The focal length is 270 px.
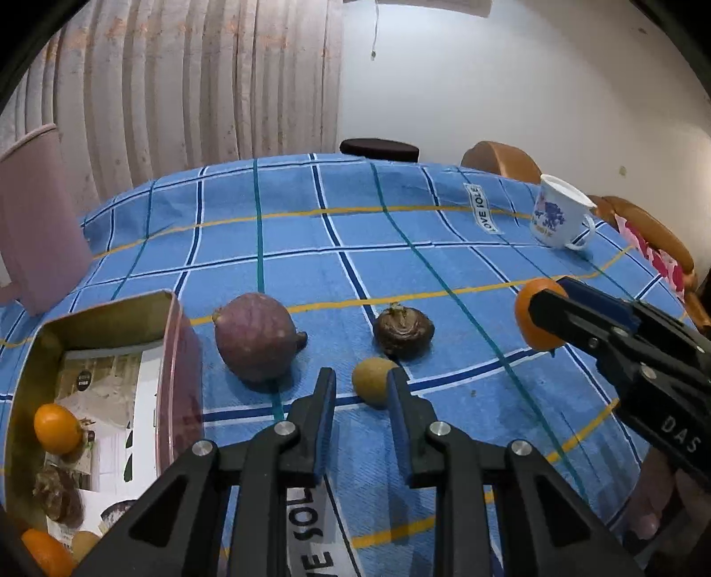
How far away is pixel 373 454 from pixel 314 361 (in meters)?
0.069

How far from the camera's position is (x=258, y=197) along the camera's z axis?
1.004 feet

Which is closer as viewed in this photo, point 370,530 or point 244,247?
point 370,530

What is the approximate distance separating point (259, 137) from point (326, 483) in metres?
1.674

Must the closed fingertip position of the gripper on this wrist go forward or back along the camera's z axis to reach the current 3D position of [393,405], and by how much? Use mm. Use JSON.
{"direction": "back", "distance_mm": 30}

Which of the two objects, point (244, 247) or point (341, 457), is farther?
point (244, 247)

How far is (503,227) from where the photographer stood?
1.202 ft

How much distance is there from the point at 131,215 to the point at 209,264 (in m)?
0.189

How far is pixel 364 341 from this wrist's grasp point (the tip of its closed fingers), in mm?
54

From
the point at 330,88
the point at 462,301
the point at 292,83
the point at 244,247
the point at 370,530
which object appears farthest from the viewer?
the point at 330,88

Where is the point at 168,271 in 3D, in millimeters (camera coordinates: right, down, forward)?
(-191, -34, 226)

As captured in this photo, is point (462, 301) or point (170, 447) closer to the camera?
point (170, 447)

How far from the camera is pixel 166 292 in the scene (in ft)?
0.451

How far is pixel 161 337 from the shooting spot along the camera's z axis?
0.161 metres

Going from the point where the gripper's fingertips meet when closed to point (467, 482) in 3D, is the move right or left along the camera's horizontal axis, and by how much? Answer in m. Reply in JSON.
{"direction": "right", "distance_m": 0.028}

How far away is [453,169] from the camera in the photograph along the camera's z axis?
0.378 metres

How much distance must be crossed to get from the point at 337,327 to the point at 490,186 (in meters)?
0.362

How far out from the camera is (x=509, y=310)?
0.219 meters

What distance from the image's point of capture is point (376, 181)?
0.334 m

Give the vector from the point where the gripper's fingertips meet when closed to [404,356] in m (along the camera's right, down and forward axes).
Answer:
(0.030, -0.002, 0.044)

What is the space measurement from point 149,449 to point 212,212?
280mm

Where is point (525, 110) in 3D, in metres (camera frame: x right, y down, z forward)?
(1.480, -1.729, 1.603)

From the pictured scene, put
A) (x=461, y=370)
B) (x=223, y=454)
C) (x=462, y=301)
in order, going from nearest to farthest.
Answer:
(x=223, y=454)
(x=461, y=370)
(x=462, y=301)

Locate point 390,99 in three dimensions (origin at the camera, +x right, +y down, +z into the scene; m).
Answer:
(0.294, -1.855, 1.929)

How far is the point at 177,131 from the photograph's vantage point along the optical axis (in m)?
0.779

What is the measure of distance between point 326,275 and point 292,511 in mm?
184

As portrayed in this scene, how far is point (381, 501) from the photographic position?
10.7 cm
